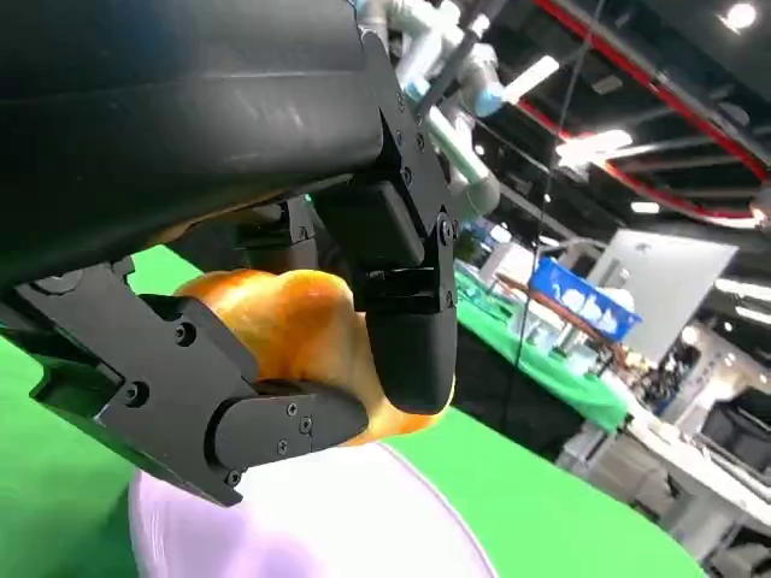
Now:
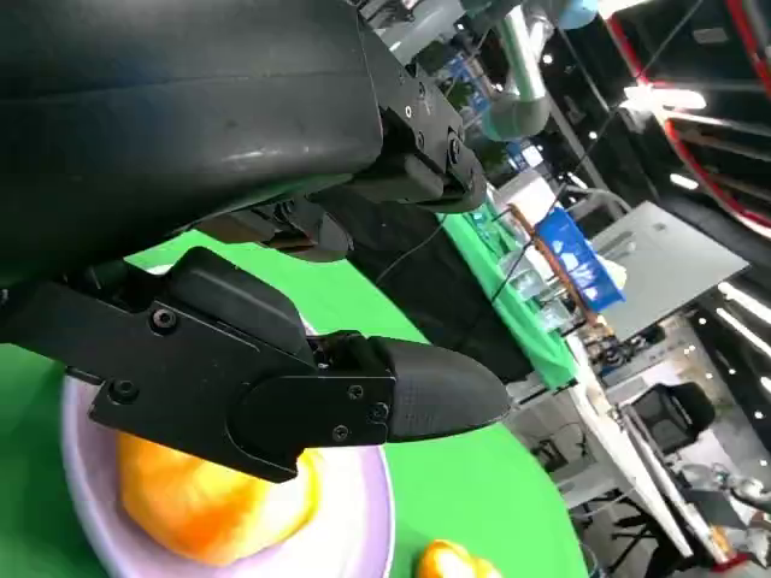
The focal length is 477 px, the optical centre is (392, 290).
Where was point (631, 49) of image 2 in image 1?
[547, 117]
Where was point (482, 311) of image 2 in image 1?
[511, 378]
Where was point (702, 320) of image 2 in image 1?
[728, 326]
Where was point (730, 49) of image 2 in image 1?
[629, 89]
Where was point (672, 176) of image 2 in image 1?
[633, 206]
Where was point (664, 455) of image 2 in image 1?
[762, 474]
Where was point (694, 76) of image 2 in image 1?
[610, 119]
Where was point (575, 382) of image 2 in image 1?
[631, 417]
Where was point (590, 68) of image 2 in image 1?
[518, 143]
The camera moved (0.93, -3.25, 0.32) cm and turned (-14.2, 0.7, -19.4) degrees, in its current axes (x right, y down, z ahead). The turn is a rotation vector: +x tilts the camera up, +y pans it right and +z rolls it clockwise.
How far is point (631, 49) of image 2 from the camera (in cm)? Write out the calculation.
Match in image 1: (547, 117)
Lens distortion: small
Corrected for the turn = (547, 117) rotated by (14.2, -0.7, 19.4) degrees = (633, 42)
Parallax in y = 42 - 49 = -7 px, too small to triangulate
Depth ≈ 518.8 cm
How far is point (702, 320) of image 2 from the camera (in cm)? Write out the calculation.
Match in image 1: (728, 326)
Lens distortion: small
Corrected for the turn = (728, 326) rotated by (14.2, -0.7, 19.4) degrees = (703, 316)
Parallax in y = 316 - 320 = -4 px, too small to triangulate
Depth ≈ 530.9 cm
